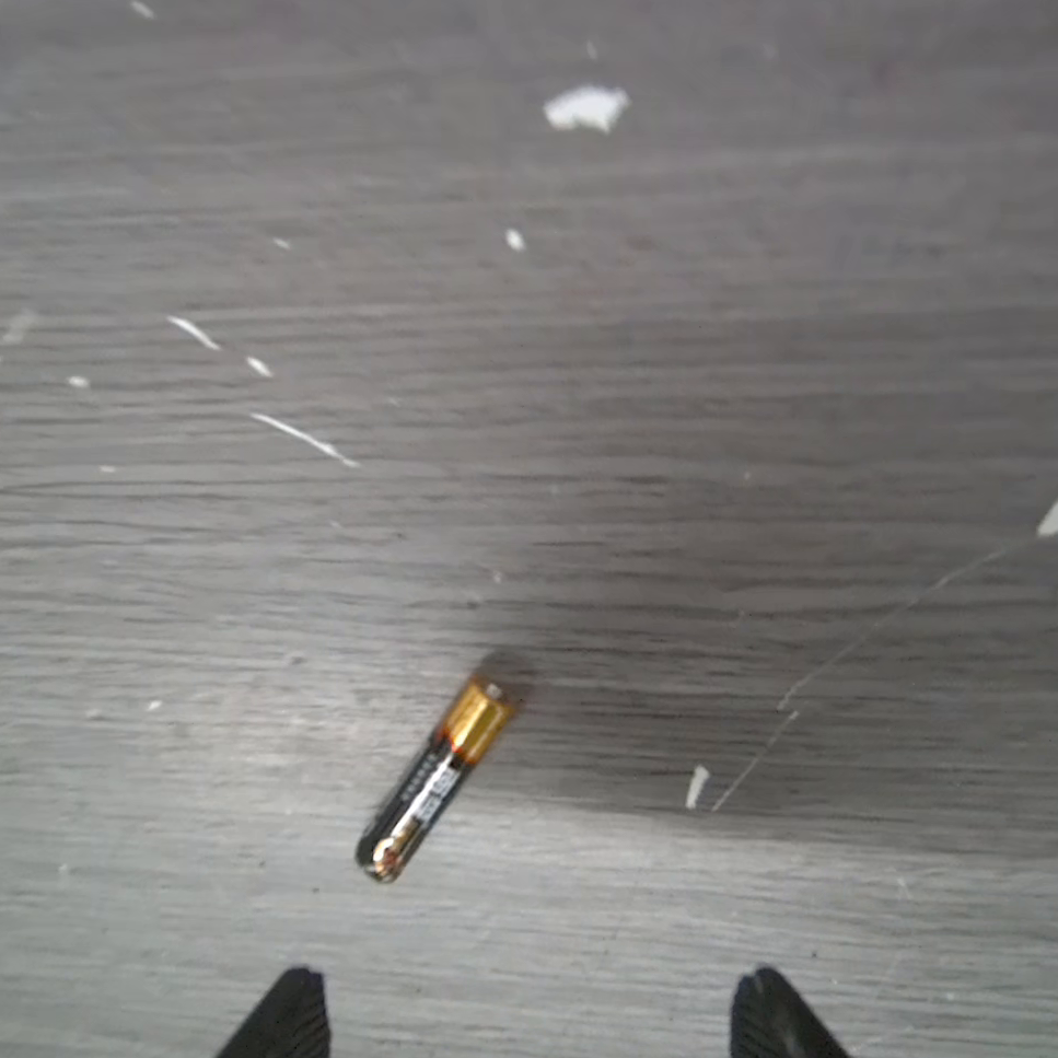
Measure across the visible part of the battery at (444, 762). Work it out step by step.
True span ≈ 4.4 cm
Endpoints: (365, 873), (500, 685)
Span in the image = √((500 − 365)² + (873 − 685)²) = 231 px
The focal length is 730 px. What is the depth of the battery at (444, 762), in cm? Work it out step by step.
Distance from the camera = focal length × true span / span in the image = 730 × 4.4 / 231 = 13.9 cm
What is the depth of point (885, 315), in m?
0.124
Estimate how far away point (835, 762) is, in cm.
13.8
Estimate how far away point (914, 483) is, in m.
0.128
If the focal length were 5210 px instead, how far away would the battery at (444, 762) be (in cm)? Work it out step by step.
Distance from the camera = focal length × true span / span in the image = 5210 × 4.4 / 231 = 99.2 cm
